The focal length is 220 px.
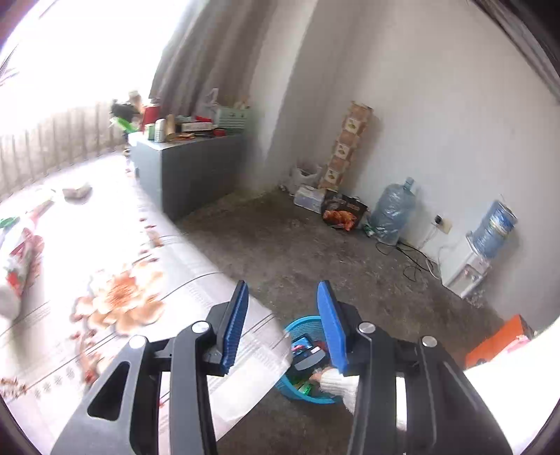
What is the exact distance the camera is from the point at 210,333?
0.228 feet

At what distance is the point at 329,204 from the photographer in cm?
130.0

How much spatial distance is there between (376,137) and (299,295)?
1.216m

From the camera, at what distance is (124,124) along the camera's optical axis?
3.131ft

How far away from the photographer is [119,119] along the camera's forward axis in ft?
3.124

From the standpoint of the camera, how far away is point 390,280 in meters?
1.110

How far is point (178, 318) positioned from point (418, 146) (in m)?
1.610

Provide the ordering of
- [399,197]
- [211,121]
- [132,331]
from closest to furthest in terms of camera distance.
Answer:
[132,331] < [211,121] < [399,197]

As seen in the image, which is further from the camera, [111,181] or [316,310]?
[316,310]

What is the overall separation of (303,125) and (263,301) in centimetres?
116.7

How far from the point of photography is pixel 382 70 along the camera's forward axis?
106.6 centimetres

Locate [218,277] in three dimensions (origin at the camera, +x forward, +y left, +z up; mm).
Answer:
(307, 91, -61)

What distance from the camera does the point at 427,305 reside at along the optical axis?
40.01 inches

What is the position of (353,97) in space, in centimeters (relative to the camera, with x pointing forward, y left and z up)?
(127.8, -53.6, 101.8)

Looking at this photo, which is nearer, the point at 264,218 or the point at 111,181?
the point at 111,181

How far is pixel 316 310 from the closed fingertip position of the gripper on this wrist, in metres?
0.776

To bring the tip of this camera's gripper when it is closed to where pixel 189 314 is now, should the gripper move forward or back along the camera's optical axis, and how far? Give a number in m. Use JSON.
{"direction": "forward", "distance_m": 0.099}

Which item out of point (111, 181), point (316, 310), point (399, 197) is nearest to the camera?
point (111, 181)

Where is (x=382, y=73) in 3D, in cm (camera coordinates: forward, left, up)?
(108.1, -72.5, 115.5)

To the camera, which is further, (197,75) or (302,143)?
(302,143)

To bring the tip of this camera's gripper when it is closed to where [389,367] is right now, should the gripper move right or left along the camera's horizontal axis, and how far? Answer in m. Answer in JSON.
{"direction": "right", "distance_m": 0.034}

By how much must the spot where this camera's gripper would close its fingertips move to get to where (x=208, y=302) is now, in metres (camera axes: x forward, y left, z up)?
(0.122, 0.090, -0.049)

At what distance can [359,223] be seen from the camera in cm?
137.1

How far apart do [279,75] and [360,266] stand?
118.0cm

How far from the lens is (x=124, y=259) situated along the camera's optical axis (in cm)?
25.3

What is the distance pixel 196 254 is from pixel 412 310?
1130 millimetres

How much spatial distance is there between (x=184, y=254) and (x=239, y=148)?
1.026 m
